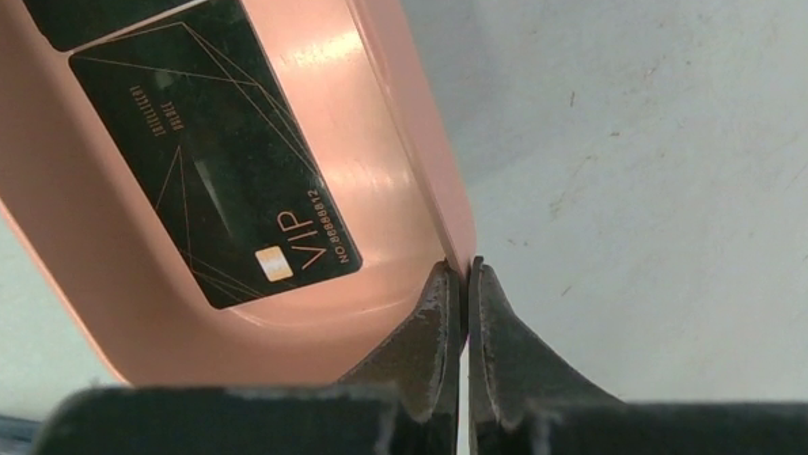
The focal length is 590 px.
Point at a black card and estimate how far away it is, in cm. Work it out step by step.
Location: (175, 79)
Opposite edges: (150, 23), (277, 292)
Apparent span = sqrt((277 - 150)**2 + (292 - 23)**2) = 297 px
True span ~ 8.2 cm
Depth = focal length * true span / apparent span = 590 * 8.2 / 297 = 16.3 cm
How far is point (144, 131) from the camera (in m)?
0.160
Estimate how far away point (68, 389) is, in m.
0.208
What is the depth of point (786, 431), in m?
0.032
